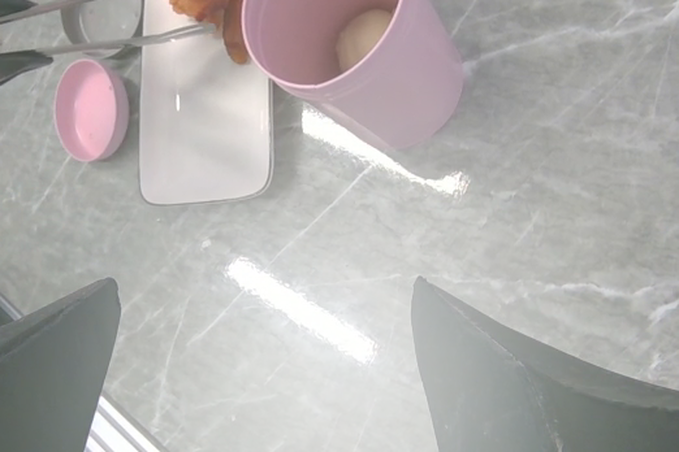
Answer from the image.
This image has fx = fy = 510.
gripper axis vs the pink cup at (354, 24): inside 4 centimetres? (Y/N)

N

